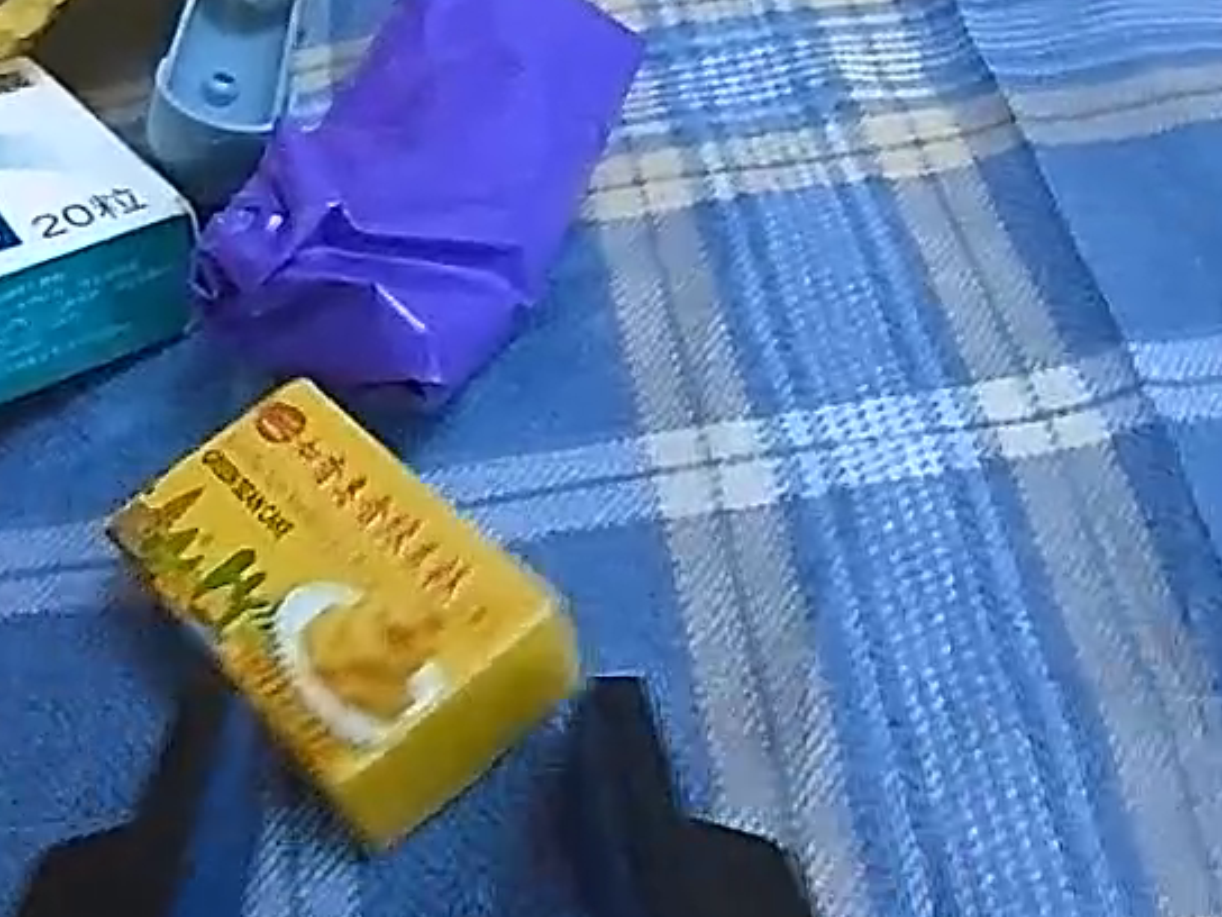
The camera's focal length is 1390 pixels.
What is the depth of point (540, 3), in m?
0.180
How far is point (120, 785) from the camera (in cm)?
13.5
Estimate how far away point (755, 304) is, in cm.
16.1
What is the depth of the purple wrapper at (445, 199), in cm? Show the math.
Actual size ≈ 3.3 cm
Endpoints: (321, 107), (550, 277)
Size in pixels = √((550 − 321)² + (277 − 107)²) = 285 px
Depth = focal length × actual size / size in pixels = 1390 × 3.3 / 285 = 16.1 cm
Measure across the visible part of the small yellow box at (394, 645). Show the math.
Actual size ≈ 4.3 cm
Endpoints: (217, 432), (495, 766)
Size in pixels = √((495 − 217)² + (766 − 432)²) = 435 px
